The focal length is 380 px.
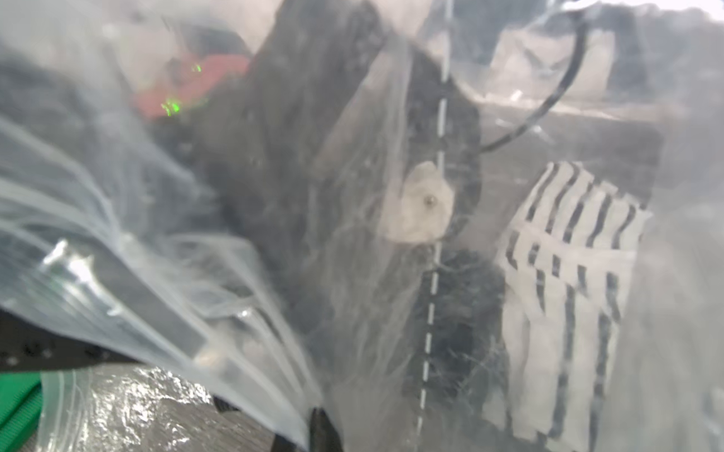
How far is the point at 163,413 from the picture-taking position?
0.255 metres

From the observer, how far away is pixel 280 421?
3.37 inches

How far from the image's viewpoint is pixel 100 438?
24.6cm

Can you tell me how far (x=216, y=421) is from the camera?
0.249m

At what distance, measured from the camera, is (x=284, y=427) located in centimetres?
8.3
